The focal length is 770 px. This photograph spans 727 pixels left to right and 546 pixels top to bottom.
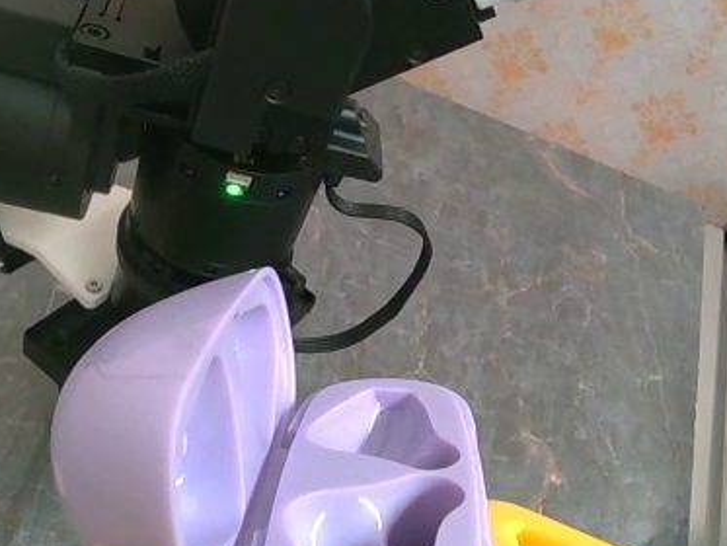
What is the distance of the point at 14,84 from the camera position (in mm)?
200

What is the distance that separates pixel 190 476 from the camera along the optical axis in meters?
0.07

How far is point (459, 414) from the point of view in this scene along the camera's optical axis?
88 mm

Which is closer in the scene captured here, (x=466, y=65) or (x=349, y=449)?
(x=349, y=449)

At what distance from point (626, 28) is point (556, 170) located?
0.436 ft

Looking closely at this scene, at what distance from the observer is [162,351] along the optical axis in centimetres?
6.6

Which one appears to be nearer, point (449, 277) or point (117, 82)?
point (117, 82)

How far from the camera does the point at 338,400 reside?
0.300 feet

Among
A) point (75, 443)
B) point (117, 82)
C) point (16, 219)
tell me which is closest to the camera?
point (75, 443)

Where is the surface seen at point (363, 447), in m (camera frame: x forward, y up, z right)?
(0.091, -0.021, 0.000)

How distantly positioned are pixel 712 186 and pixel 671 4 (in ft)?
0.56

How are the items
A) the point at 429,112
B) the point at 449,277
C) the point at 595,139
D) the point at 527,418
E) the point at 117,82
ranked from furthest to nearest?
the point at 595,139 > the point at 429,112 > the point at 449,277 > the point at 527,418 > the point at 117,82

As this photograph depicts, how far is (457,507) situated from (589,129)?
0.67 metres

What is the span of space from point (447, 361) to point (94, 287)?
22.7cm

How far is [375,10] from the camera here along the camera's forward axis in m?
0.18

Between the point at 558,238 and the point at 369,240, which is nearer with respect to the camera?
the point at 369,240

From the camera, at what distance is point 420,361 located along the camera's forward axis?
443mm

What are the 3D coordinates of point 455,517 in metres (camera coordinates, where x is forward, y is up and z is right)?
(0.070, -0.022, 0.008)

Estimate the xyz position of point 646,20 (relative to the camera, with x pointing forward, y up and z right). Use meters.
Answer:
(0.621, 0.207, 0.231)

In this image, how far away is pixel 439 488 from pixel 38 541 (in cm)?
30.0

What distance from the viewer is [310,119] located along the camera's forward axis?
19.0 cm

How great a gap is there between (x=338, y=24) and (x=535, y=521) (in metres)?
0.12

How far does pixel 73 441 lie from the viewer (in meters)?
0.06
